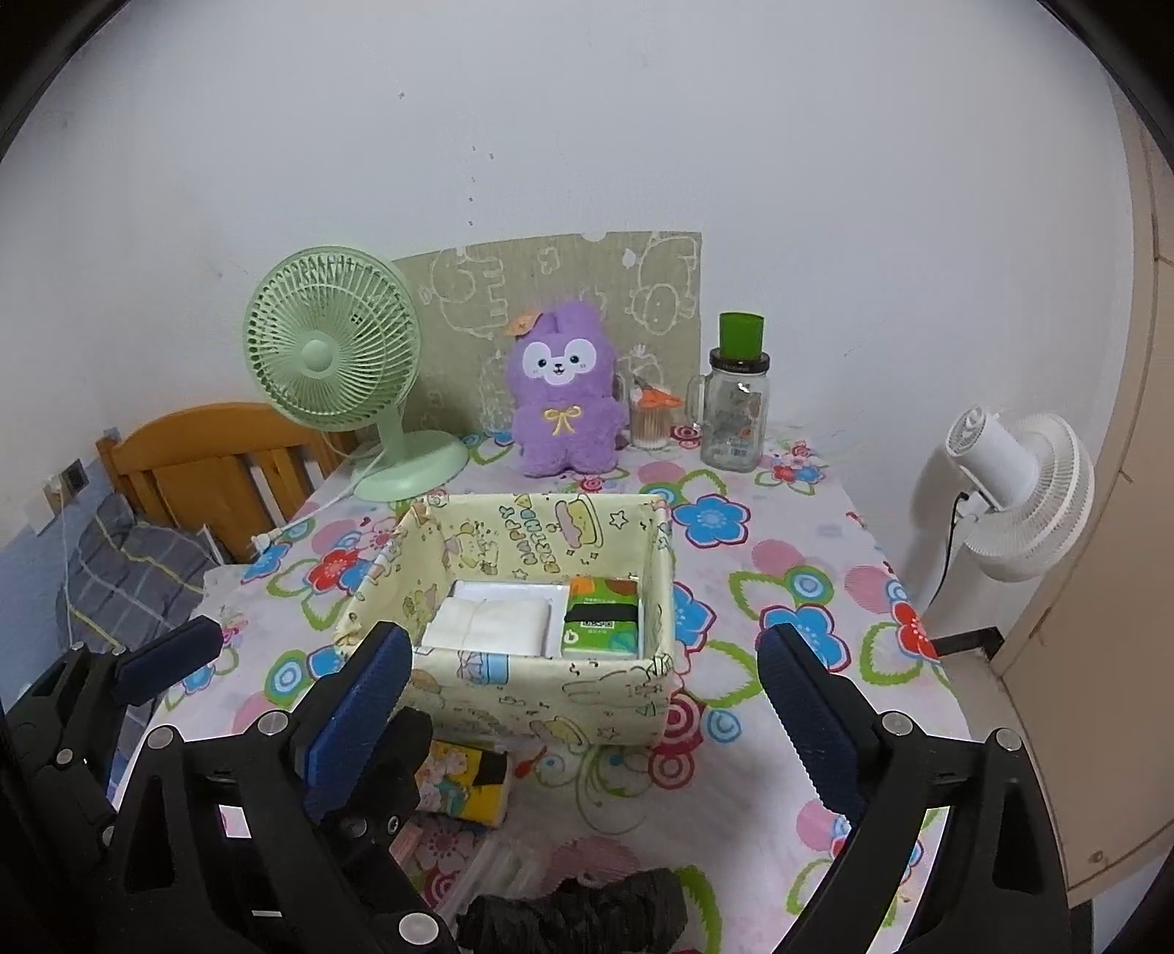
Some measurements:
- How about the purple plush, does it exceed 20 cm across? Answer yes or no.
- no
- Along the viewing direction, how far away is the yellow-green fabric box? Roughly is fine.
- about 36 cm
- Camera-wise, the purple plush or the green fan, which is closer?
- the green fan
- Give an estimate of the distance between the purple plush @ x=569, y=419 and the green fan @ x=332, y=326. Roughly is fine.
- about 29 cm
